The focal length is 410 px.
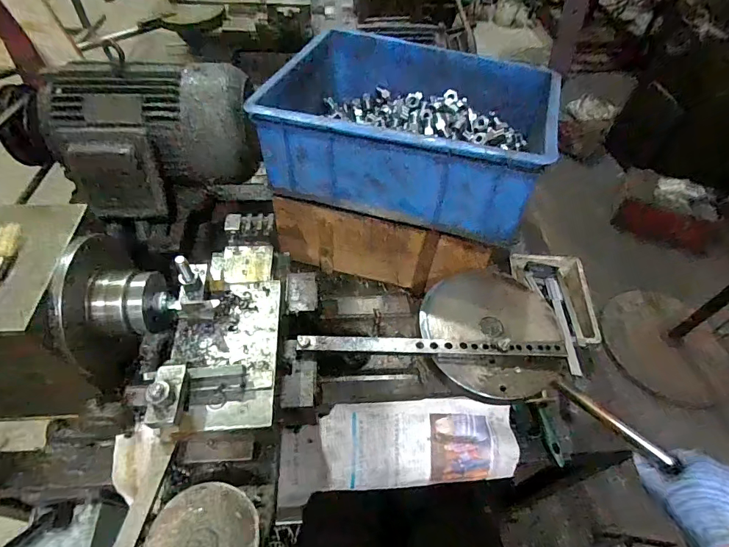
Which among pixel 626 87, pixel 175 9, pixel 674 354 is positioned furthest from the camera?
pixel 626 87

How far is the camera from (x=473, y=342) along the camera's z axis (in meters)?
0.524

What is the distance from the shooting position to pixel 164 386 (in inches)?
14.23

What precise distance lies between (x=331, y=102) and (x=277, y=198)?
0.731 ft

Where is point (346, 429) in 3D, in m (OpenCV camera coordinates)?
(-0.025, 0.215, 0.566)

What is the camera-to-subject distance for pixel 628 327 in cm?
165.3

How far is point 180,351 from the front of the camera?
0.442 metres

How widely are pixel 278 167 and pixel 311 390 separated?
0.328m

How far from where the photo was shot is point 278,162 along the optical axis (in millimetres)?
604

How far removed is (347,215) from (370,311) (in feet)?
0.534

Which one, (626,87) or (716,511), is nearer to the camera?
(716,511)

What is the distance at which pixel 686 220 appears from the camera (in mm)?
1752

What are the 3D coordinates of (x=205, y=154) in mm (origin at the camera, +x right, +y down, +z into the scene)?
(-251, -187, 650)

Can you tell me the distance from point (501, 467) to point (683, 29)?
2.081 metres

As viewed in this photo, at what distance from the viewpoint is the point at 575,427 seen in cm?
61.1

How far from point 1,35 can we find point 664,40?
2.377 metres

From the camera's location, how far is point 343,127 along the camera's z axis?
0.523 meters

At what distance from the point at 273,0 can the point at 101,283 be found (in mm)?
977

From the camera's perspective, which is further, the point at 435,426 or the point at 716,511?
the point at 435,426

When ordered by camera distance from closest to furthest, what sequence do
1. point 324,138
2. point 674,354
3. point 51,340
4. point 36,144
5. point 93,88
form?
point 51,340, point 324,138, point 93,88, point 36,144, point 674,354

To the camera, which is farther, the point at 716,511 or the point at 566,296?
the point at 566,296

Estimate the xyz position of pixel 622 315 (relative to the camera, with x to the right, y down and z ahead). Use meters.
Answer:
(1.047, 0.168, 1.670)

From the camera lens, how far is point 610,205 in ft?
6.822
